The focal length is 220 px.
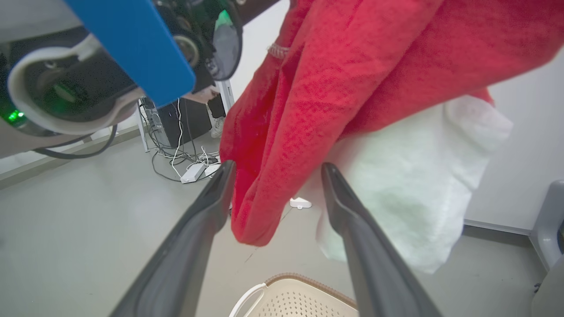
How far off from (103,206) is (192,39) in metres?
1.498

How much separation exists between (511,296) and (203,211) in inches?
31.61

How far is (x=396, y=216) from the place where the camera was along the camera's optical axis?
0.105 metres

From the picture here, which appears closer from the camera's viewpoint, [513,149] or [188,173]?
[513,149]

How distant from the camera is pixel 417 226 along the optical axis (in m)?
0.103

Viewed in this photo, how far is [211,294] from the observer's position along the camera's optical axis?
2.084 feet

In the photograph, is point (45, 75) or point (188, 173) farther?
point (188, 173)

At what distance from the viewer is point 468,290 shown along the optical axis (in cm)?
53.0

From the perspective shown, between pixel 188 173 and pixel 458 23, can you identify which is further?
pixel 188 173

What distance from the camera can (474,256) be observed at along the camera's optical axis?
2.006 ft

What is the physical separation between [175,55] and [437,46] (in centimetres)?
9.1

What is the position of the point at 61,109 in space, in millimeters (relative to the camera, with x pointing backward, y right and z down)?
(-79, -83, -18)

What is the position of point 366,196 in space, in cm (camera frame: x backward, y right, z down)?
(-10.6, 4.2, 1.9)

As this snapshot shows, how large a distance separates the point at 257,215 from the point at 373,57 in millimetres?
90

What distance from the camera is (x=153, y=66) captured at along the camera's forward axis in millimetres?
61

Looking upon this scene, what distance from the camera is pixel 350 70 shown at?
0.075 m

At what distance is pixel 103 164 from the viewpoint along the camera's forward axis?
1.801 metres
